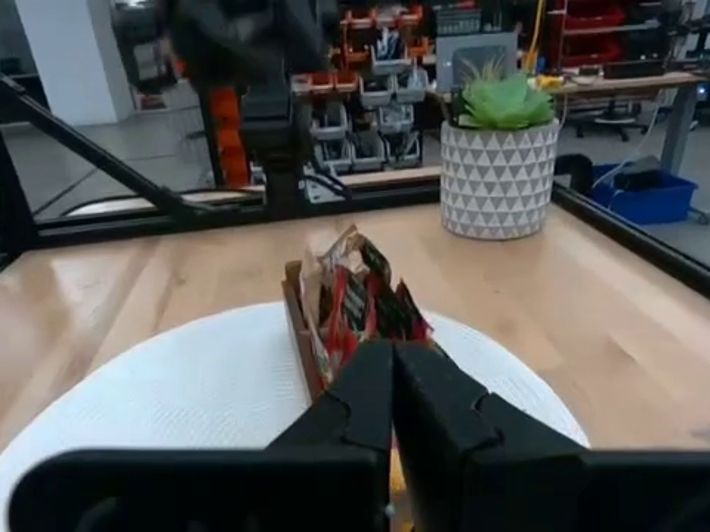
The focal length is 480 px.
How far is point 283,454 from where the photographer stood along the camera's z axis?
0.116ft

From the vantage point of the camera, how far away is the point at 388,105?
2100 millimetres

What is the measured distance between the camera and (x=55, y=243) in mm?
630

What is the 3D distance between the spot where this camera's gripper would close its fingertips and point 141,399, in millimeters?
300

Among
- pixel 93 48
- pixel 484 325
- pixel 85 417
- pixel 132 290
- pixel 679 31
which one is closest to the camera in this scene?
pixel 85 417

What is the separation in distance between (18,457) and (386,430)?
13.56 inches

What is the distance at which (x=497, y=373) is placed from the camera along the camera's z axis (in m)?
0.35

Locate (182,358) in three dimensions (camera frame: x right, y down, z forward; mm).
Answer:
(-143, 77, 391)

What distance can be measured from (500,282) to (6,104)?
604 mm

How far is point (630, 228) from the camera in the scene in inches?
21.14

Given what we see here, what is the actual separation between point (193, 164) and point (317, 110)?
91.4 centimetres

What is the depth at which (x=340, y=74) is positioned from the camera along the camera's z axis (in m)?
2.08

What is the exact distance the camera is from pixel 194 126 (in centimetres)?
248.8

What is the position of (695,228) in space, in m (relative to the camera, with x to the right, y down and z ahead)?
(1.748, -0.193, 2.464)

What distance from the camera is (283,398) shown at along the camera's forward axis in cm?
34.1

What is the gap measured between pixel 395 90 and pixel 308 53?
1838mm

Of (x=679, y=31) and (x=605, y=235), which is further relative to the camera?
(x=679, y=31)

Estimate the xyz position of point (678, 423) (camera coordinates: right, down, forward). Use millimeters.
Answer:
(204, 100, 303)

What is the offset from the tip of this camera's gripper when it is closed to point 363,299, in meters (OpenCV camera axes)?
(-0.003, 0.002, 0.186)

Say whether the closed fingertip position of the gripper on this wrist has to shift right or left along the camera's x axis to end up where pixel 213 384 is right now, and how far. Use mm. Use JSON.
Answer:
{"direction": "left", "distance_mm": 115}

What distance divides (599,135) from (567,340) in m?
3.84

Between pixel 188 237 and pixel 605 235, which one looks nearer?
pixel 605 235

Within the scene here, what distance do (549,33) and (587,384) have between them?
12.297 feet

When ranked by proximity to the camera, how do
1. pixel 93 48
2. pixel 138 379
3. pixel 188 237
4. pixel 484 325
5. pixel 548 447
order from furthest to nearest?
1. pixel 93 48
2. pixel 188 237
3. pixel 484 325
4. pixel 138 379
5. pixel 548 447

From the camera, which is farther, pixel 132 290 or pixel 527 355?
pixel 132 290

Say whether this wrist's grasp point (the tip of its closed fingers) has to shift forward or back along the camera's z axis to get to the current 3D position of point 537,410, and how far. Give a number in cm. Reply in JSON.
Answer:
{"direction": "forward", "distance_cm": 20.3}

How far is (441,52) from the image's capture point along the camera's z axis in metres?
2.12
